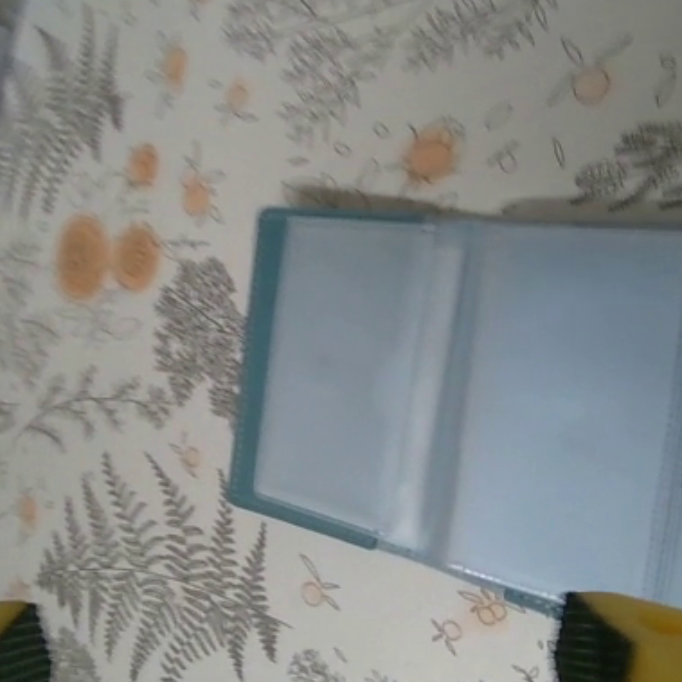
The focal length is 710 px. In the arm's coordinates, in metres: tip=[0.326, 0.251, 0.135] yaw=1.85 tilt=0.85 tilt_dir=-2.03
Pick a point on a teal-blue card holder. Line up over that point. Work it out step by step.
Teal-blue card holder: pixel (529, 411)
Spot straight below the gripper: (579, 526)
Gap right in the picture ≈ -0.011 m
Gap up in the picture ≈ 0.029 m
Picture right, in the arm's axes = (cos(yaw), sin(yaw)) = (cos(1.85), sin(1.85)) = (-0.276, 0.961)
Picture up, in the arm's axes = (-sin(yaw), cos(yaw)) = (-0.961, -0.276)
Move = gap right · picture right + gap up · picture up = -0.011 · (-0.276, 0.961) + 0.029 · (-0.961, -0.276) = (-0.025, -0.019) m
Target = tip + move = (0.326, 0.251) + (-0.025, -0.019) = (0.301, 0.232) m
Distance to move = √((-0.025)² + (-0.019)²) = 0.031 m
Lined up already (within 0.02 m)? 0.031 ≥ 0.02, so no
